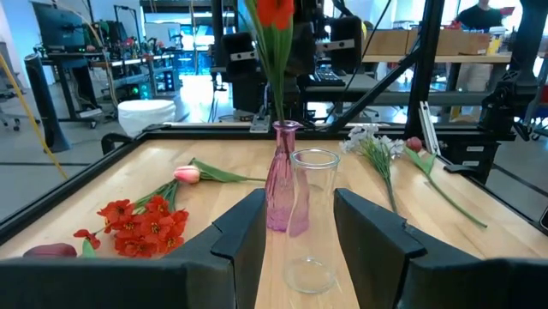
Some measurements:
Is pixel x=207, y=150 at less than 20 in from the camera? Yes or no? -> No
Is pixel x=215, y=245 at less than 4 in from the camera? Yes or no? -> Yes
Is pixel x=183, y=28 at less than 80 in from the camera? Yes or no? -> No
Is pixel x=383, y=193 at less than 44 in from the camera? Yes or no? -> Yes
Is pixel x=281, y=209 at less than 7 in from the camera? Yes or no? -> No
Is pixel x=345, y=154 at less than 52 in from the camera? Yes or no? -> Yes
